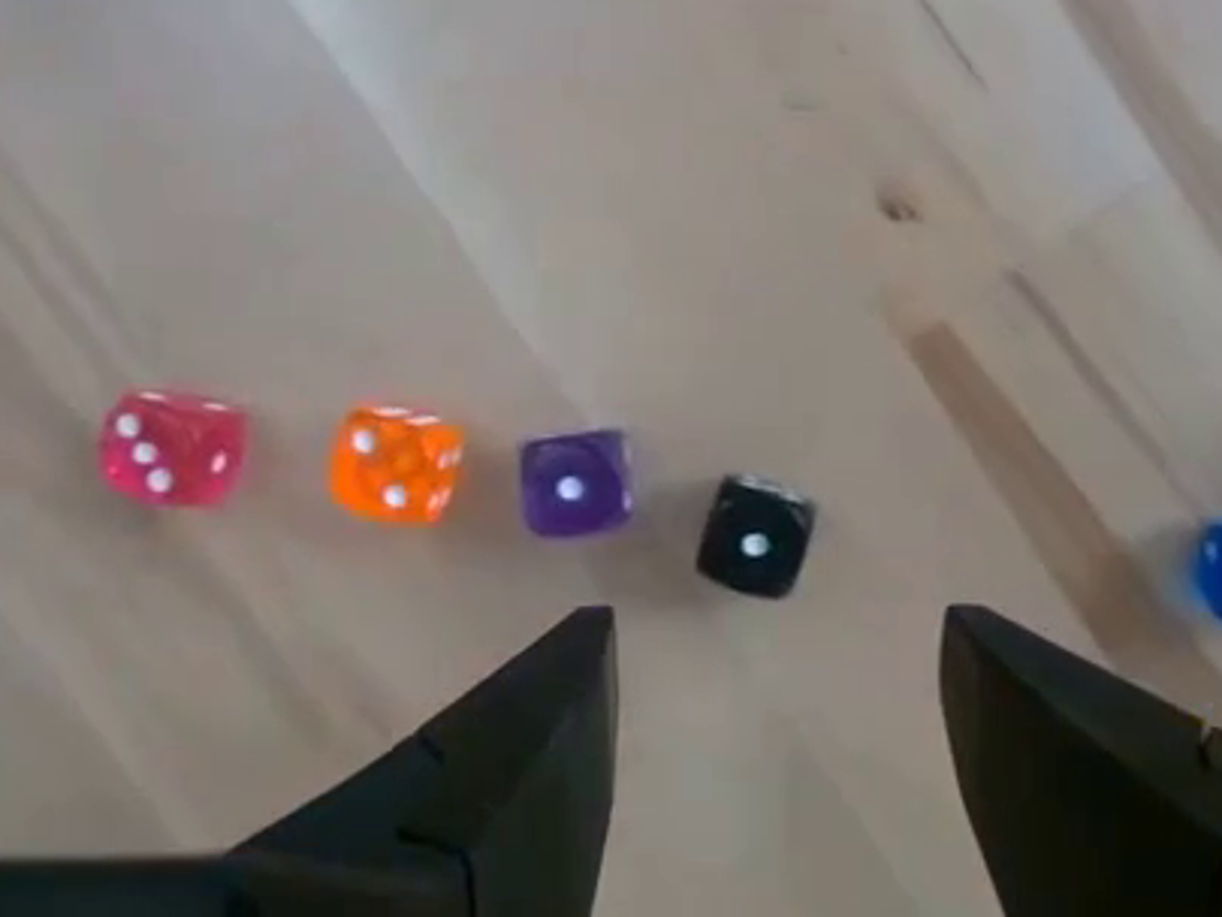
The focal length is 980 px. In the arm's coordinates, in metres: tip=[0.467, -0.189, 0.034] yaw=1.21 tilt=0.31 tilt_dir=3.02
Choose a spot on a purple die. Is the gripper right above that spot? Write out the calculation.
Purple die: at (571, 487)
Spot straight below the gripper: (795, 599)
Gap right in the image ≈ -0.029 m
Gap up in the image ≈ 0.015 m
Image right, in the arm's axes = (cos(yaw), sin(yaw)) = (cos(1.21), sin(1.21)) = (0.353, 0.936)
Image up, in the arm's axes = (-sin(yaw), cos(yaw)) = (-0.936, 0.353)
Move = gap right × image right + gap up × image up = -0.029 × (0.353, 0.936) + 0.015 × (-0.936, 0.353) = (-0.024, -0.022) m
New position = tip + move = (0.467, -0.189) + (-0.024, -0.022) = (0.443, -0.211) m
Length of the move = √((-0.024)² + (-0.022)²) = 0.033 m
Lined up (within 0.02 m)? 0.033 ≥ 0.02, so no
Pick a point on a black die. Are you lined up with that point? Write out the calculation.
Black die: at (755, 535)
Spot straight below the gripper: (795, 599)
Gap right in the image ≈ -0.005 m
Gap up in the image ≈ 0.009 m
Image right, in the arm's axes = (cos(yaw), sin(yaw)) = (cos(1.21), sin(1.21)) = (0.353, 0.936)
Image up, in the arm's axes = (-sin(yaw), cos(yaw)) = (-0.936, 0.353)
Move = gap right × image right + gap up × image up = -0.005 × (0.353, 0.936) + 0.009 × (-0.936, 0.353) = (-0.010, -0.002) m
New position = tip + move = (0.467, -0.189) + (-0.010, -0.002) = (0.457, -0.191) m
Length of the move = √((-0.010)² + (-0.002)²) = 0.010 m
Lined up (within 0.02 m)? 0.010 < 0.02, so yes
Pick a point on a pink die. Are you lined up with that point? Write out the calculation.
Pink die: at (173, 447)
Spot straight below the gripper: (795, 599)
Gap right in the image ≈ -0.083 m
Gap up in the image ≈ 0.020 m
Image right, in the arm's axes = (cos(yaw), sin(yaw)) = (cos(1.21), sin(1.21)) = (0.353, 0.936)
Image up, in the arm's axes = (-sin(yaw), cos(yaw)) = (-0.936, 0.353)
Move = gap right × image right + gap up × image up = -0.083 × (0.353, 0.936) + 0.020 × (-0.936, 0.353) = (-0.048, -0.071) m
New position = tip + move = (0.467, -0.189) + (-0.048, -0.071) = (0.419, -0.260) m
Length of the move = √((-0.048)² + (-0.071)²) = 0.086 m
Lined up (within 0.02 m)? 0.086 ≥ 0.02, so no
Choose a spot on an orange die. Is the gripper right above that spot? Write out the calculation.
Orange die: at (396, 466)
Spot straight below the gripper: (795, 599)
Gap right in the image ≈ -0.053 m
Gap up in the image ≈ 0.018 m
Image right, in the arm's axes = (cos(yaw), sin(yaw)) = (cos(1.21), sin(1.21)) = (0.353, 0.936)
Image up, in the arm's axes = (-sin(yaw), cos(yaw)) = (-0.936, 0.353)
Move = gap right × image right + gap up × image up = -0.053 × (0.353, 0.936) + 0.018 × (-0.936, 0.353) = (-0.036, -0.043) m
New position = tip + move = (0.467, -0.189) + (-0.036, -0.043) = (0.431, -0.232) m
Length of the move = √((-0.036)² + (-0.043)²) = 0.056 m
Lined up (within 0.02 m)? 0.056 ≥ 0.02, so no
